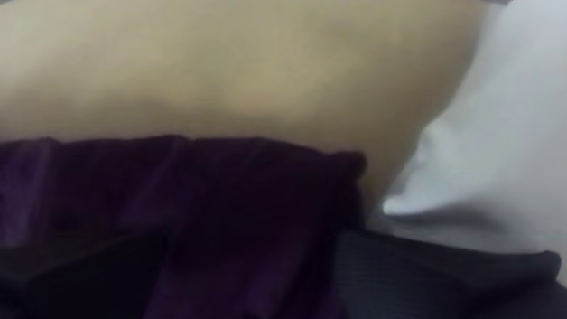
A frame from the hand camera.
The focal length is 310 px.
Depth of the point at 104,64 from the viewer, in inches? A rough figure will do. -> About 5 inches
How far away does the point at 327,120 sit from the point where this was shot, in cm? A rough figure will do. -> About 12 centimeters
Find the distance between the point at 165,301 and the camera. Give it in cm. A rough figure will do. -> About 11 centimeters
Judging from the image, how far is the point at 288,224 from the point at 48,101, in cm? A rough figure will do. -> About 14 centimeters
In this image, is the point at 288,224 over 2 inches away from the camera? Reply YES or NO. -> YES
